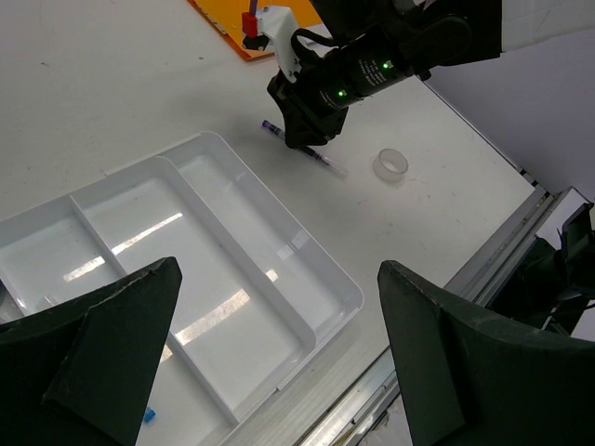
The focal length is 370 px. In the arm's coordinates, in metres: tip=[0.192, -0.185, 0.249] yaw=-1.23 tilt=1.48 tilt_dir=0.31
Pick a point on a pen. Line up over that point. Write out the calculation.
Pen: at (330, 165)
Spot straight below the gripper: (207, 374)
Error right in the image ~ 0.139 m
Error up in the image ~ 0.296 m
Image right, in the arm's axes = (cos(yaw), sin(yaw)) = (cos(-1.23), sin(-1.23)) = (0.334, -0.942)
Image up, in the arm's axes = (-sin(yaw), cos(yaw)) = (0.942, 0.334)
Move = error right * image right + error up * image up = 0.139 * (0.334, -0.942) + 0.296 * (0.942, 0.334) = (0.325, -0.032) m
Goal = tip + move = (0.192, -0.185) + (0.325, -0.032) = (0.517, -0.217) m
Length of the move = sqrt(0.325**2 + (-0.032)**2) = 0.327 m
Lined up before the move (within 0.02 m)? 0.327 >= 0.02, so no
